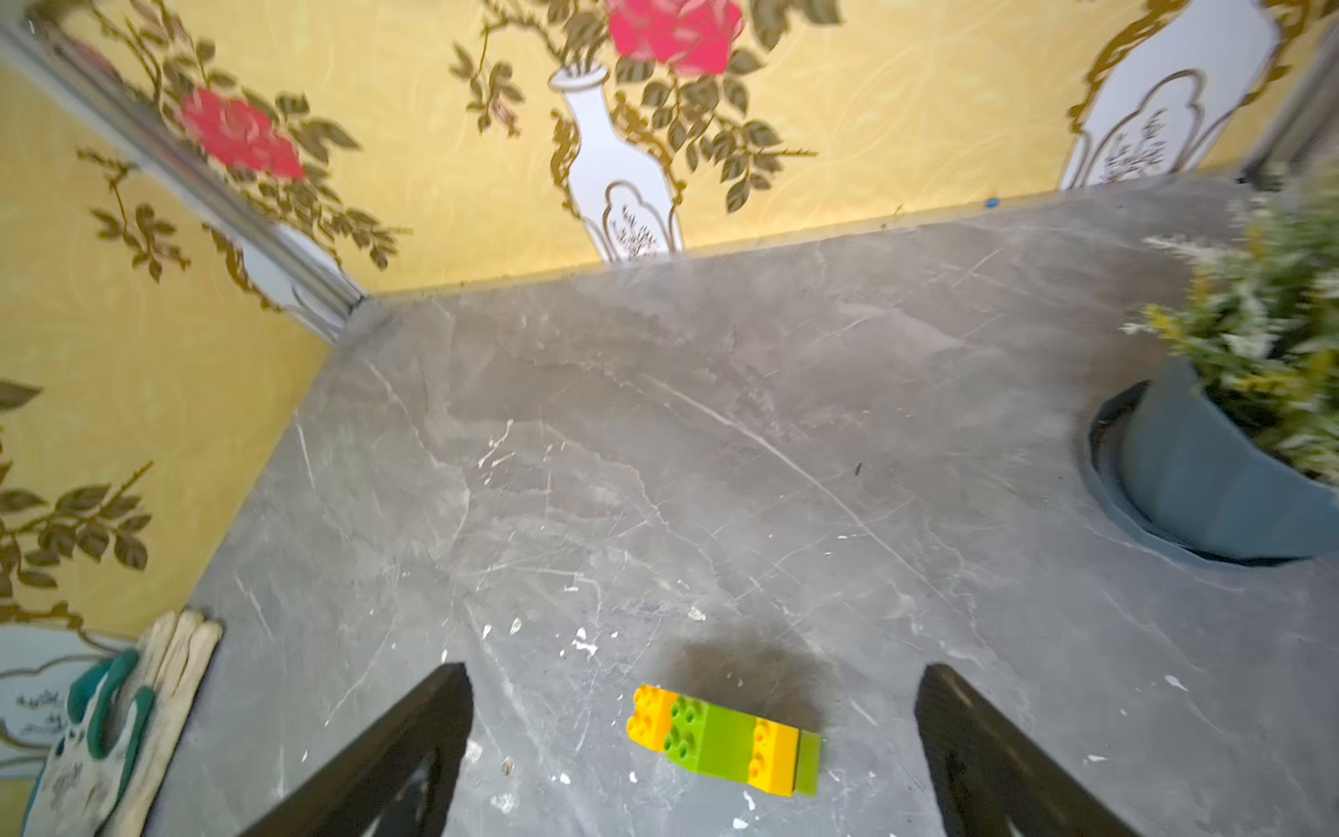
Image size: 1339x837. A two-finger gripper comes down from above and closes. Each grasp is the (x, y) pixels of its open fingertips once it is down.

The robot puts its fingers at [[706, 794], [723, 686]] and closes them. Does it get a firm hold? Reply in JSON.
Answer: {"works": true}

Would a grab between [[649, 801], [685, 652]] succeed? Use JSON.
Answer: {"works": true}

